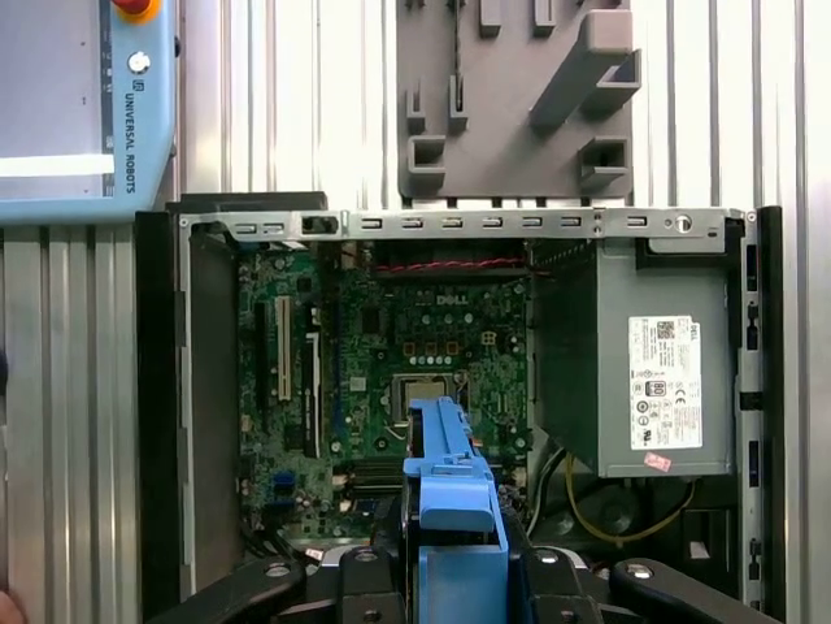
1. Is the white sticker small enough across to fit a 3 cm opening? Yes or no?
no
2. Which is further into the scene, the green motherboard or the white sticker?
the green motherboard
3. How much does the white sticker measure along its longest side?
about 7.7 cm
